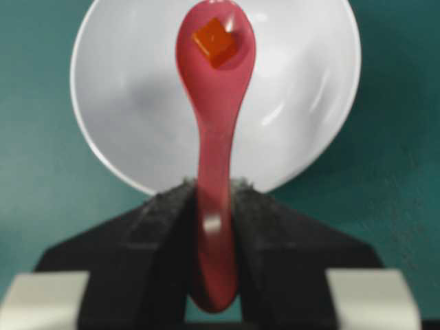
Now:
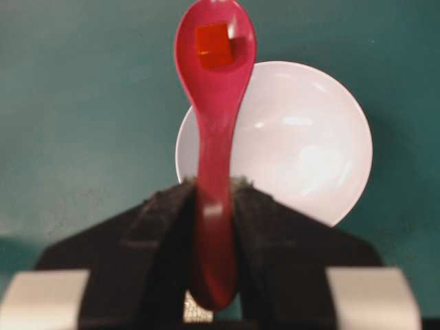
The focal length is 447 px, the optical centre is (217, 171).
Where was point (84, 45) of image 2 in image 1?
out of view
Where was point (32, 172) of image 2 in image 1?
out of view
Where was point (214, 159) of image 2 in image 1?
moved
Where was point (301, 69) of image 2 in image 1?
out of view
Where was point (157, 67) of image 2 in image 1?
out of view
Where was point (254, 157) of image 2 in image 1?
hidden
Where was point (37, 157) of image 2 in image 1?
out of view
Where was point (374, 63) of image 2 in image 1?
out of view
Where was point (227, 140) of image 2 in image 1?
moved
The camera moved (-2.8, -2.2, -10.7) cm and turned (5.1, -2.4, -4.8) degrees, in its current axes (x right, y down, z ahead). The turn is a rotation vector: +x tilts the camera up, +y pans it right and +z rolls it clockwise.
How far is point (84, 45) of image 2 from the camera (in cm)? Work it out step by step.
Match in image 1: out of view, so can't triangulate
Depth: about 49.7 cm
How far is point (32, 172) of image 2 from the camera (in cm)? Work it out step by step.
Match in image 1: out of view, so can't triangulate
Depth: about 45.9 cm
